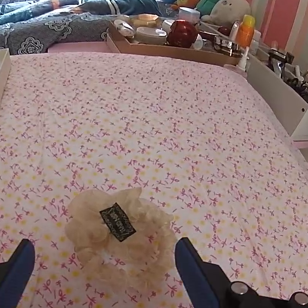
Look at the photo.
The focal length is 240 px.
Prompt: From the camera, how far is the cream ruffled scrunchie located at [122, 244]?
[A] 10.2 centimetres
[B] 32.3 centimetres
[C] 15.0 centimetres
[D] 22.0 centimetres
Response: [C]

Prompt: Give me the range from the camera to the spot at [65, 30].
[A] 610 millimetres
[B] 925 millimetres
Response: [A]

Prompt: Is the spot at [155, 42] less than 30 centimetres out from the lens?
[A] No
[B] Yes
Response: [A]

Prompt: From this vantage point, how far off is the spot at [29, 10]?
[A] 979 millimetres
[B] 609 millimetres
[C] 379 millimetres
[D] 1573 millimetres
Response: [A]

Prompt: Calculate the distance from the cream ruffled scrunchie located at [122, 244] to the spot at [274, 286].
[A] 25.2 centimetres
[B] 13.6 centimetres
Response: [B]

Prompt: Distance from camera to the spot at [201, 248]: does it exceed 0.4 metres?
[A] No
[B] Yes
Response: [A]

